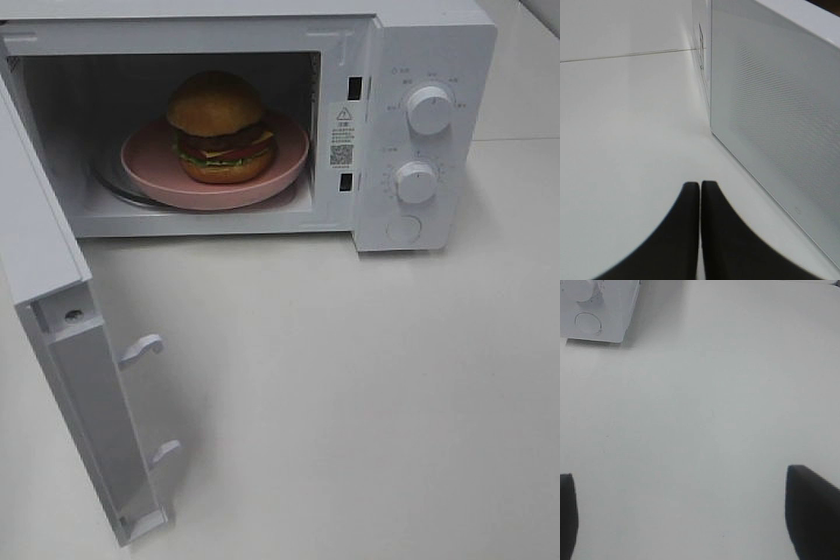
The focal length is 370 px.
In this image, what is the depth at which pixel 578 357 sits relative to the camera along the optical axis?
1.697 ft

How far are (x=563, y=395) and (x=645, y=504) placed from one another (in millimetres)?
186

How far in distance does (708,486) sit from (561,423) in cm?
18.9

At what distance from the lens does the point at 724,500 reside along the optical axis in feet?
1.31

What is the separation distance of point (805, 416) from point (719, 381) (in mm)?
120

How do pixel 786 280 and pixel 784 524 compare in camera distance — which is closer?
pixel 784 524

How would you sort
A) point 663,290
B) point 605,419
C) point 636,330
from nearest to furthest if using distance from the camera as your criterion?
point 605,419 < point 636,330 < point 663,290

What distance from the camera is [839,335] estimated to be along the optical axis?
23.84 inches

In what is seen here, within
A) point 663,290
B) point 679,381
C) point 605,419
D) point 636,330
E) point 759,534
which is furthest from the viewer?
point 663,290

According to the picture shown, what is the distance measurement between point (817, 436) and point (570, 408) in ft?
1.00

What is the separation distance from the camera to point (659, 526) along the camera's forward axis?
37.4 centimetres

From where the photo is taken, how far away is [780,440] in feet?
1.50

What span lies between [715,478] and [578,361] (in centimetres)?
25.5

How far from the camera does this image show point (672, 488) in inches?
15.80

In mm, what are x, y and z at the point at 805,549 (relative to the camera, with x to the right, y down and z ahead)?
(29, 36, 110)

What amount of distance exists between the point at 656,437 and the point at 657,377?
10.2cm

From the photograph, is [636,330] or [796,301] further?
[796,301]

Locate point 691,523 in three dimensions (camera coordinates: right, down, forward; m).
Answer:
(-0.008, 0.102, 0.380)

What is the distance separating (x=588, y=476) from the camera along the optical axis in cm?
40.1

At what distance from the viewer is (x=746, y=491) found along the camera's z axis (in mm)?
409

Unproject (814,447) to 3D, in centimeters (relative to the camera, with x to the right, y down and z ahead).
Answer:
(13.4, 3.2, 45.6)

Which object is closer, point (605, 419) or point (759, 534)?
point (759, 534)

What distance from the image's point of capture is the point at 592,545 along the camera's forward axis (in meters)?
0.36
